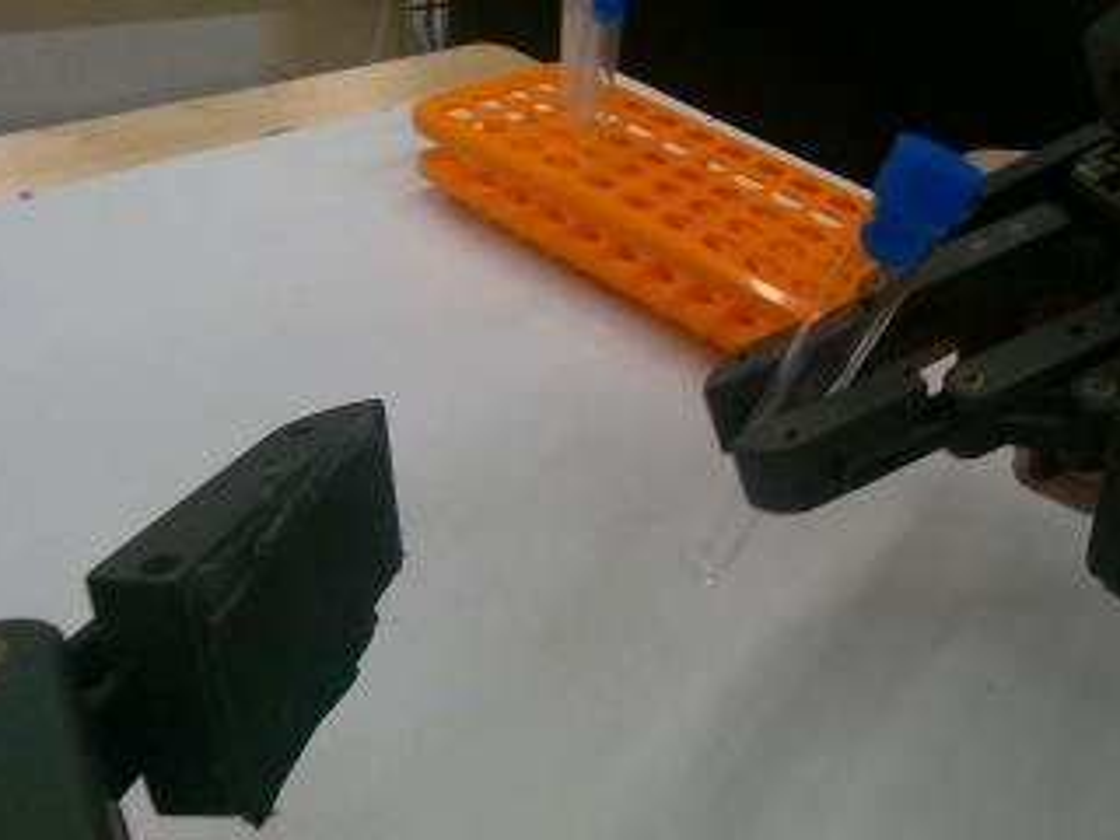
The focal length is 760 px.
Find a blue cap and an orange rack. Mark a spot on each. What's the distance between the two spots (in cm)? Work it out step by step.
Blue cap: at (925, 187), depth ≈ 12.8 cm
Orange rack: at (694, 218), depth ≈ 34.2 cm
Gap in the image plane ≈ 6.0 cm
Depth gap = 34.2 - 12.8 = 21.4 cm
Total distance = √(gap in the image plane² + depth gap²) = √(6.0² + 21.4²) = 22.2 cm
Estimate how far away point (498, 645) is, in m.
0.227
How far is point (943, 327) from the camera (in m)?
0.180
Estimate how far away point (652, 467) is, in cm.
29.3
